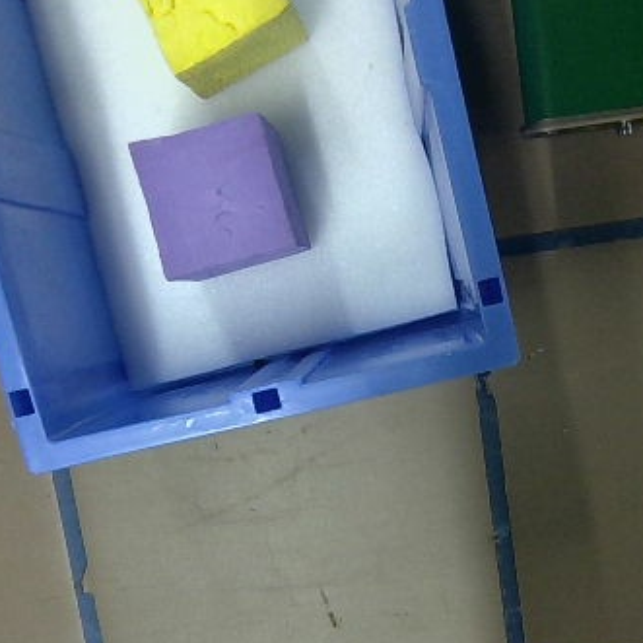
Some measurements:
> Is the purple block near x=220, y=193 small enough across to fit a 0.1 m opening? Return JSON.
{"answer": true}
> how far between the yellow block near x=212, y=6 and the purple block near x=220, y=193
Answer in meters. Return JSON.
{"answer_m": 0.076}
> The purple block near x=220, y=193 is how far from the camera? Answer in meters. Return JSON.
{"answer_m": 0.381}
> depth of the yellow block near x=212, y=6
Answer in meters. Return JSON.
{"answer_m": 0.373}
